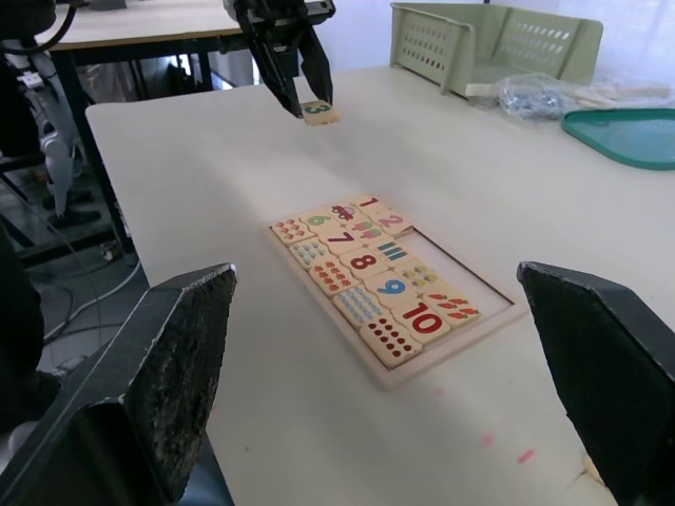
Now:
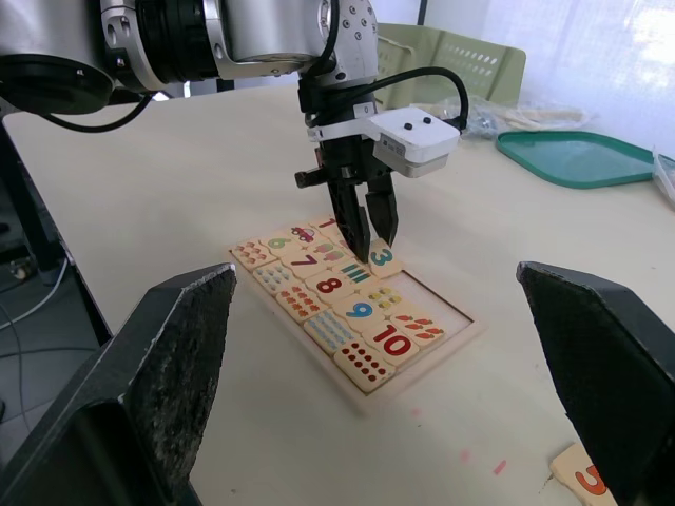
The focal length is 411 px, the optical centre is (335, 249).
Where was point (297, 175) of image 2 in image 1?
moved
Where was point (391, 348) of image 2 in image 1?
[420, 325]
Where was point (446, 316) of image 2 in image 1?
[484, 297]
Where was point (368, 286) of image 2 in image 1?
[404, 264]
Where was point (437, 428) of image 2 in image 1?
[460, 409]
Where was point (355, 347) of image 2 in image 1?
[383, 322]
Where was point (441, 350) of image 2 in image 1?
[474, 331]
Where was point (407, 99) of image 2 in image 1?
[465, 80]
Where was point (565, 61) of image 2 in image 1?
[653, 30]
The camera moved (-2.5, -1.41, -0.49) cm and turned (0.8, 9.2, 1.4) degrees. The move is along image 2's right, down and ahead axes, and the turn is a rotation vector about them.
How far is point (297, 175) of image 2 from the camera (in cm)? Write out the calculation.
In image 1: it moved, so can't triangulate
Estimated depth ~ 33.2 cm
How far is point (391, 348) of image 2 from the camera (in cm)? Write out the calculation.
In image 1: (420, 325)
Lens distortion: small
Without the rotation = (420, 325) rotated by (-0.8, -9.2, -1.4) degrees = (355, 328)
Shift in x = 355 - 391 = -36 px
Pixels from centre = 355 - 335 = 20 px
Depth = (focal length * move right - pixels from centre * move ahead) / shift = (411 * (-2.5) - 20 * (-0.49)) / (-36) = (-1027.5 - (-9.8)) / (-36) = -1017.7 / (-36) = 28.3 cm
